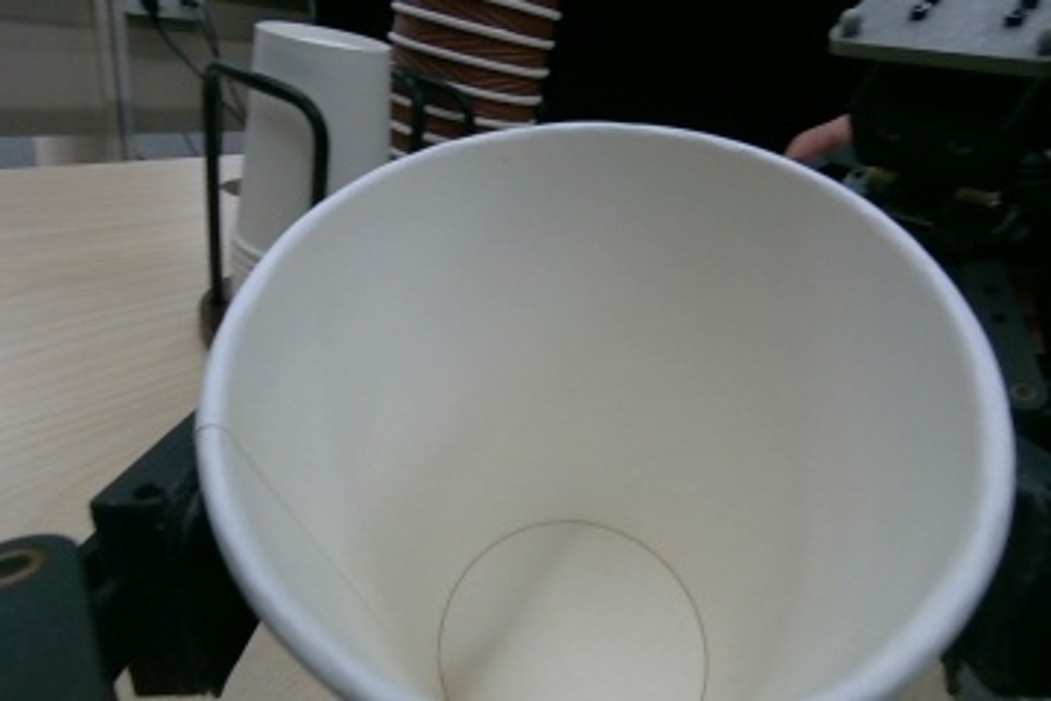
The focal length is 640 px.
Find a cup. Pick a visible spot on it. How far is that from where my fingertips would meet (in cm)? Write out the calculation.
Where the fingertips would meet: pixel (568, 393), depth ≈ 11.4 cm
Cup: pixel (594, 410), depth ≈ 13.7 cm
Forward = object depth − fingertip depth = 13.7 − 11.4 = 2.3 cm
Right of the fingertips ≈ 0.8 cm
Down from the fingertips ≈ 0.5 cm
Total distance = √(forward² + right² + down²) = √(2.3² + 0.8² + 0.5²) = 2.5 cm
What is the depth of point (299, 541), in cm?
7.7
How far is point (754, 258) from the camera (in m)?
0.098
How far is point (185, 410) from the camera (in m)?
0.265
